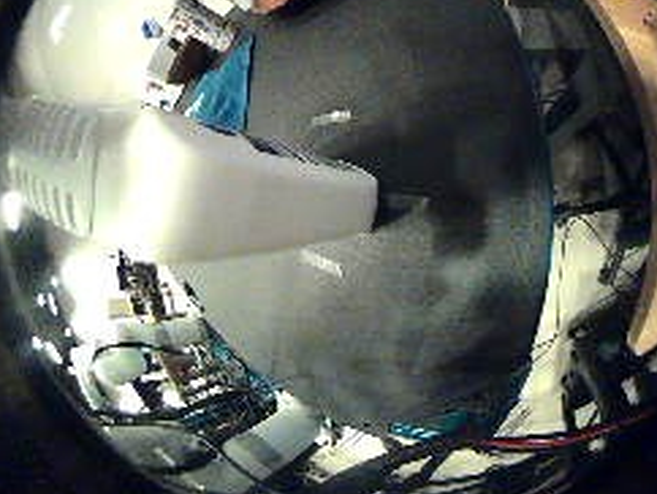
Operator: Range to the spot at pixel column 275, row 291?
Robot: About 242 millimetres.
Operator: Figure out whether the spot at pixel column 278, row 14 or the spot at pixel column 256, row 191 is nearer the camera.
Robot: The spot at pixel column 256, row 191.
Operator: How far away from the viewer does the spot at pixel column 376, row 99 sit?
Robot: About 134 millimetres.
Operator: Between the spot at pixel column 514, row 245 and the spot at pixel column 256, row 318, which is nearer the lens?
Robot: The spot at pixel column 514, row 245.
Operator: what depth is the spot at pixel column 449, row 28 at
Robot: About 79 millimetres.
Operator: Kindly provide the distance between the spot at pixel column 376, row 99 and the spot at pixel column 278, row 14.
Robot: About 316 millimetres.
